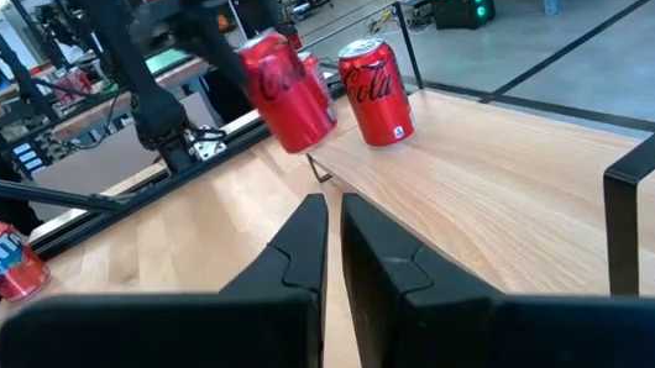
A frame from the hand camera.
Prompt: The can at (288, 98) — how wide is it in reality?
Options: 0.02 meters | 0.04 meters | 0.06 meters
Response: 0.06 meters

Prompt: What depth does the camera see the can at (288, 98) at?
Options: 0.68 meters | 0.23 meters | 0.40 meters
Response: 0.40 meters

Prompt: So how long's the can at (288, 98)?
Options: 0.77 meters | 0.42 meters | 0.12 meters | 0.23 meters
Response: 0.12 meters

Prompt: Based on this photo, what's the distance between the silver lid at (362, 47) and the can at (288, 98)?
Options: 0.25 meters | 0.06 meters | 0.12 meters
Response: 0.12 meters

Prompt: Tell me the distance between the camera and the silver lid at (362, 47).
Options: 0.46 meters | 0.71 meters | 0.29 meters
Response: 0.46 meters

